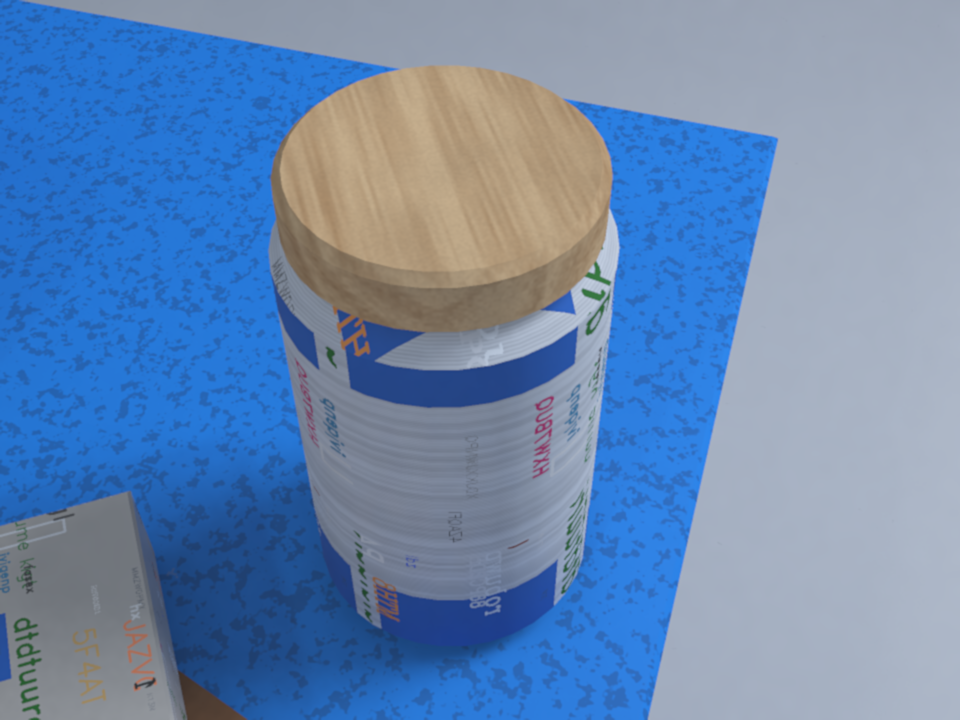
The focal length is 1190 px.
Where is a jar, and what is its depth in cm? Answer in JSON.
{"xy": [446, 341], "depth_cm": 21.4}
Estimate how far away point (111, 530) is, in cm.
28.5
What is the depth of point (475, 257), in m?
0.205
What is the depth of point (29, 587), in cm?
27.5
